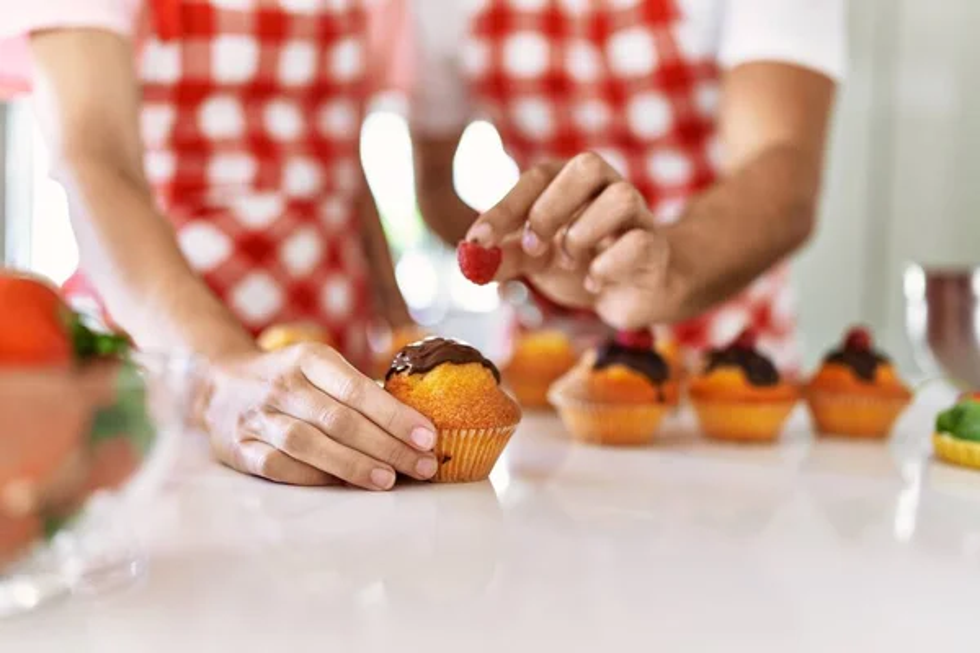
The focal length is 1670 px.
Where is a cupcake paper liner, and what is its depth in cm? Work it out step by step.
Location: (610, 420)
Edge pixels: (559, 415), (659, 425)
Apparent size = sqrt((659 - 559)**2 + (425 - 415)**2) = 100 px
Actual size ~ 6.1 cm
Depth = focal length * actual size / apparent size = 1670 * 6.1 / 100 = 101.9 cm
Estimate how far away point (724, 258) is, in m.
1.11
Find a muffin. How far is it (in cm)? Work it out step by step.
Location: (456, 405)
Edge pixels: (420, 342), (492, 467)
Apparent size = sqrt((492 - 420)**2 + (467 - 342)**2) = 144 px
Actual size ~ 7.5 cm
Depth = focal length * actual size / apparent size = 1670 * 7.5 / 144 = 87.0 cm
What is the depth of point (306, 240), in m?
1.34
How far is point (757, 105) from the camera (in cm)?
125.3
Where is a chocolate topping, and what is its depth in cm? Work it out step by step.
Location: (436, 356)
Edge pixels: (392, 361), (492, 363)
Apparent size = sqrt((492 - 392)**2 + (363 - 361)**2) = 100 px
Actual size ~ 5.2 cm
Depth = focal length * actual size / apparent size = 1670 * 5.2 / 100 = 86.8 cm
